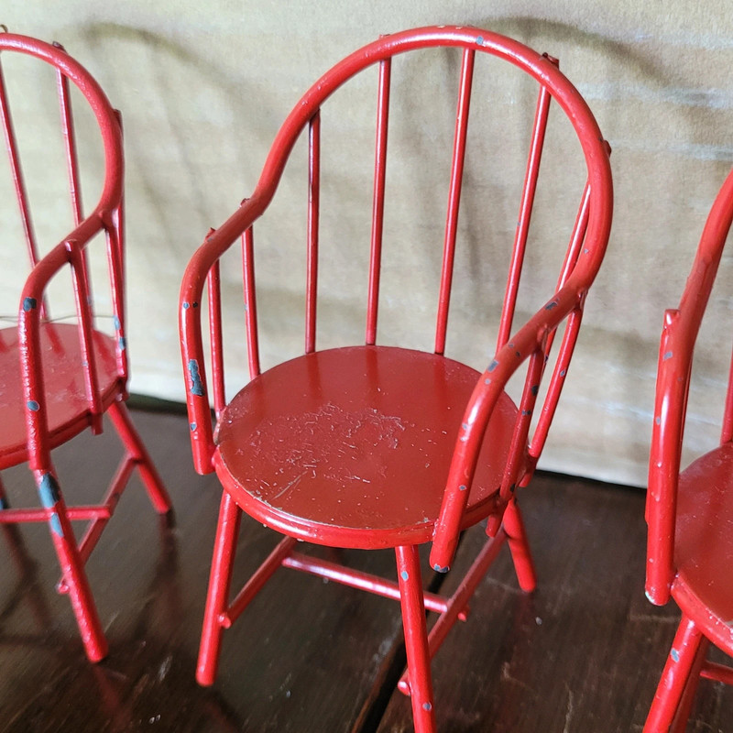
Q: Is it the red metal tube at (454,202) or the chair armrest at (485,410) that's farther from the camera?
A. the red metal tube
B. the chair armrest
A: A
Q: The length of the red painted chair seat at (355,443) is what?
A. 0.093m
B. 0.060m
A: A
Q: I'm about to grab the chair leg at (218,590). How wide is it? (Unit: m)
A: 0.006m
